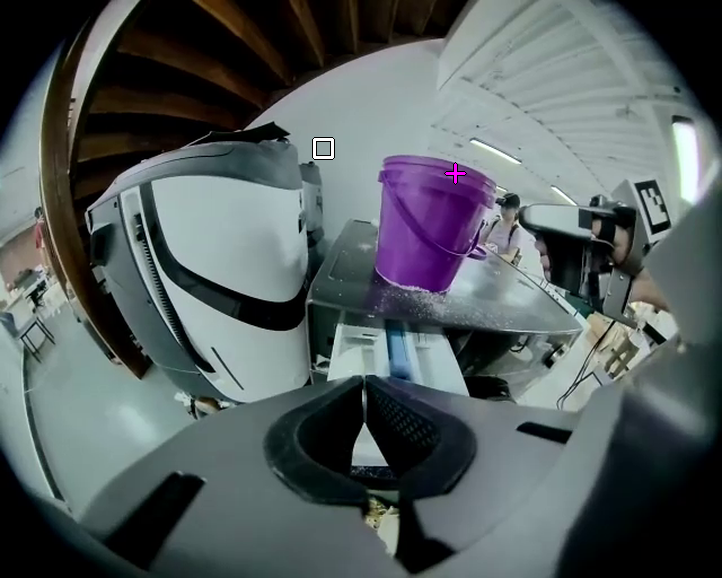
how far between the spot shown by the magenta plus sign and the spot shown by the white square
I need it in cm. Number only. 143.2
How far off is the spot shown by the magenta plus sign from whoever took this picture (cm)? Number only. 14.1
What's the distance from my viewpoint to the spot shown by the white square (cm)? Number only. 108.3
